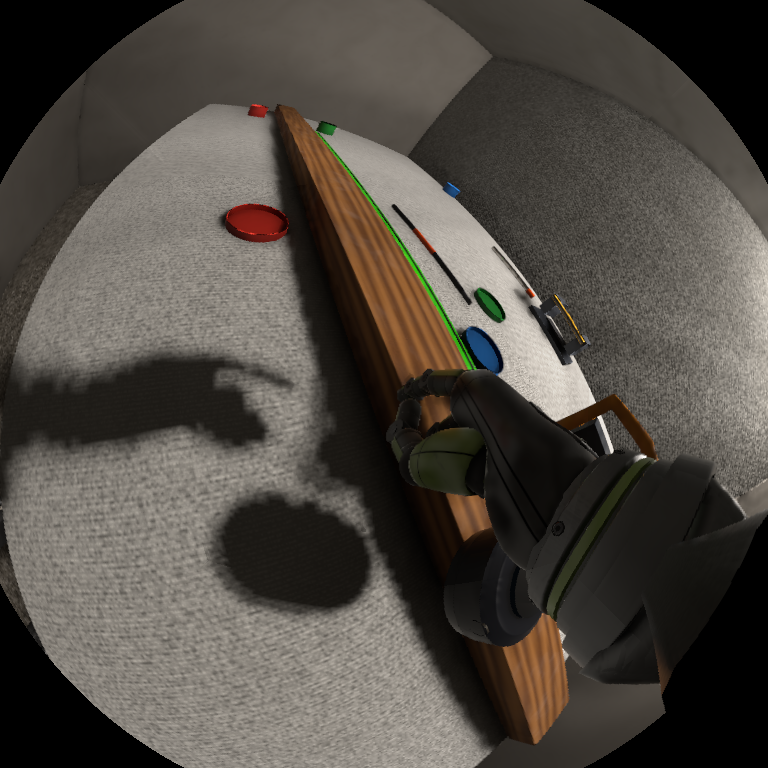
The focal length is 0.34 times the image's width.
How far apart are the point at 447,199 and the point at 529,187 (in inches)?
25.75

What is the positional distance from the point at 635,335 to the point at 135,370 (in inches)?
68.31

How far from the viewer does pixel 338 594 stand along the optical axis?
178 millimetres

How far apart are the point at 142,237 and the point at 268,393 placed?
320 mm

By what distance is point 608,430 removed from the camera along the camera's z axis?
1.067 m

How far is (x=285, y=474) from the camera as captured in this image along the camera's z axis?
21.2 cm

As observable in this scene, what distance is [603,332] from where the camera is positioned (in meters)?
1.052

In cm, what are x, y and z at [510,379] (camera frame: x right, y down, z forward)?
(26.5, -0.9, 50.2)

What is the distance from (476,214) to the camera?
1567 millimetres

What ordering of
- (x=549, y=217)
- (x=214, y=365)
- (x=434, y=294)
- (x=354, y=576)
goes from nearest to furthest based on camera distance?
(x=354, y=576) < (x=214, y=365) < (x=434, y=294) < (x=549, y=217)

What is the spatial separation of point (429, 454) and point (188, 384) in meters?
0.223

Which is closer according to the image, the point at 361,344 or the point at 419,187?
the point at 361,344

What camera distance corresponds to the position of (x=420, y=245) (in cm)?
59.4

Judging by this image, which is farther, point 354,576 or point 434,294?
point 434,294

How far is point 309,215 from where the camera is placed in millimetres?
400

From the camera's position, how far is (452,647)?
186 mm

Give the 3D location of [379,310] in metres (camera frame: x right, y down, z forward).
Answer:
(-0.005, -0.082, 0.285)

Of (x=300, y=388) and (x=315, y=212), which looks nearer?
(x=300, y=388)

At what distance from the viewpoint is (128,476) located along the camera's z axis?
5.18 inches

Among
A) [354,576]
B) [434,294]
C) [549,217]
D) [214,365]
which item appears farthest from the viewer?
[549,217]

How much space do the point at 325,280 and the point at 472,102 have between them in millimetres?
2636

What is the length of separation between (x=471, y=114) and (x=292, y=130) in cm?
194.3

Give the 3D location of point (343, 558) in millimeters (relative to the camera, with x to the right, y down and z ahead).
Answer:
(-37, 159, 199)
